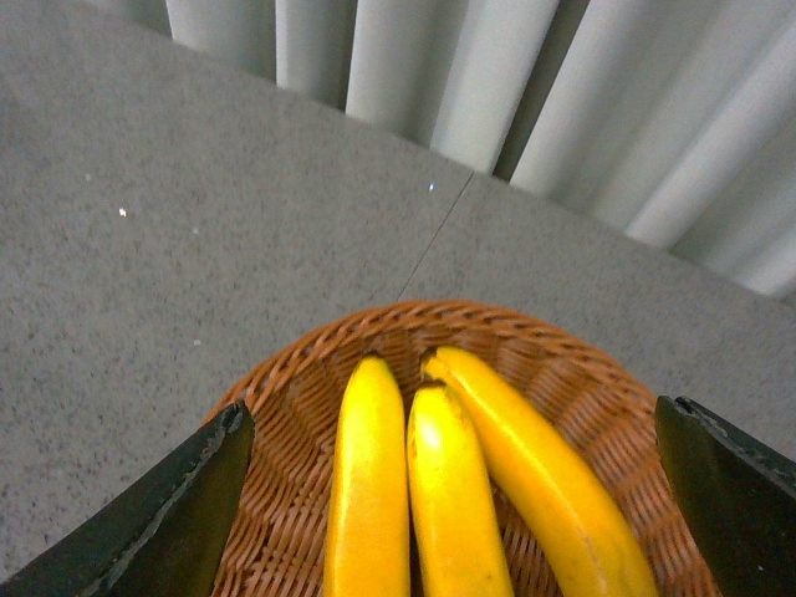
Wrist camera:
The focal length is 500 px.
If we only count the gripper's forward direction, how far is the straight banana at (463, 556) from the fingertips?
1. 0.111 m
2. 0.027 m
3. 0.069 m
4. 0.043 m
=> 4
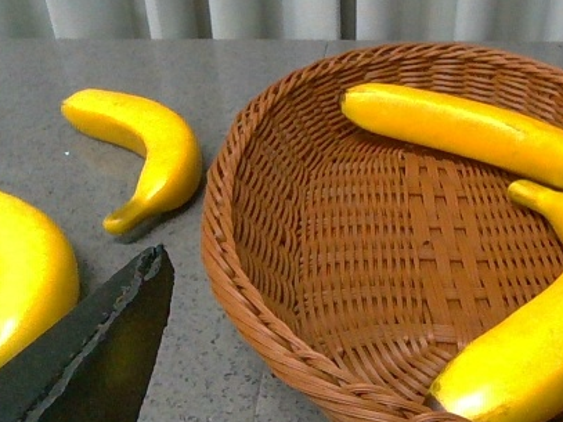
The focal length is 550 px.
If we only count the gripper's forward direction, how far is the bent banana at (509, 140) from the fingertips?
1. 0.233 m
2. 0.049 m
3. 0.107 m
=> 1
